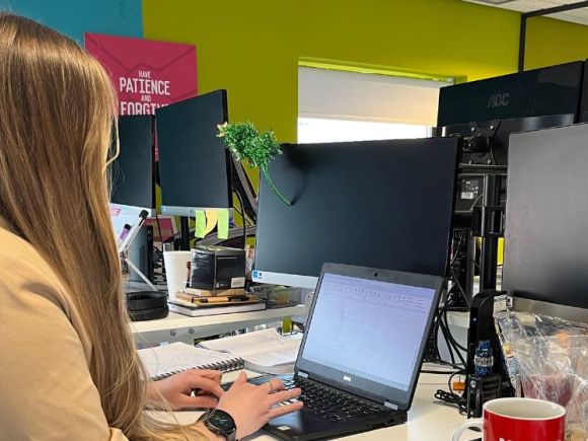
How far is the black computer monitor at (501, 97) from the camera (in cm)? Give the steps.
Edge pixels: (438, 100), (581, 87)
True size ≈ 38.8 cm
Apparent size = √((581 - 438)² + (100 - 87)²) = 144 px
Focal length ≈ 640 px
Depth = focal length · true size / apparent size = 640 · 38.8 / 144 = 172.4 cm
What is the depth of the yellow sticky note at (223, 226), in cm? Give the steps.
Edge pixels: (223, 209), (223, 239)
True size ≈ 8.3 cm
Apparent size = 239 - 209 = 30 px
Depth = focal length · true size / apparent size = 640 · 8.3 / 30 = 177.1 cm
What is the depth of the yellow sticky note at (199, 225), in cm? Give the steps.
Edge pixels: (200, 209), (199, 238)
True size ≈ 8.3 cm
Apparent size = √((200 - 199)² + (238 - 209)²) = 29 px
Depth = focal length · true size / apparent size = 640 · 8.3 / 29 = 183.2 cm
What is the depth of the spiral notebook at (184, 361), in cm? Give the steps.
Edge pixels: (144, 369), (241, 358)
True size ≈ 20.8 cm
Apparent size = √((241 - 144)² + (369 - 358)²) = 98 px
Depth = focal length · true size / apparent size = 640 · 20.8 / 98 = 135.8 cm
